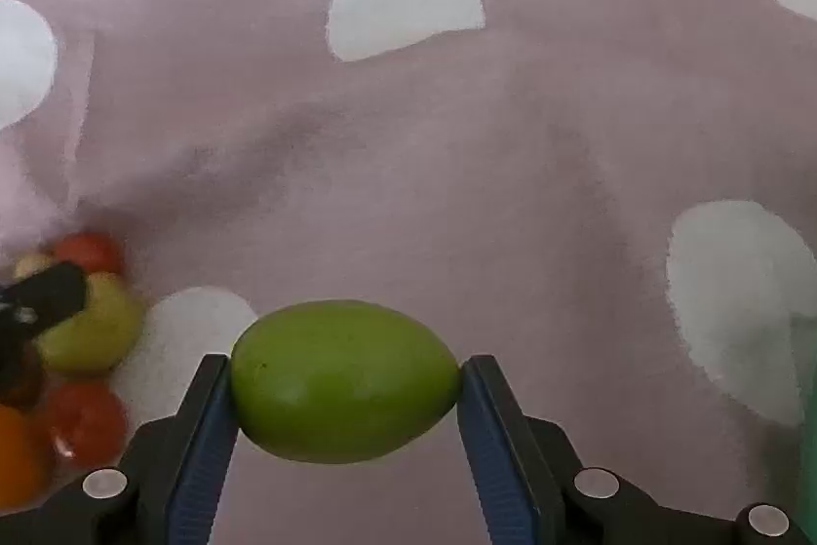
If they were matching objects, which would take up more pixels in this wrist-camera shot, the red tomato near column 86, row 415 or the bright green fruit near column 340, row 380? the bright green fruit
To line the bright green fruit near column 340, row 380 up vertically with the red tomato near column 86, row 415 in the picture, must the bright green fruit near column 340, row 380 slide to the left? yes
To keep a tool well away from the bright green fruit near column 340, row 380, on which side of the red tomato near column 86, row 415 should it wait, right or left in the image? left
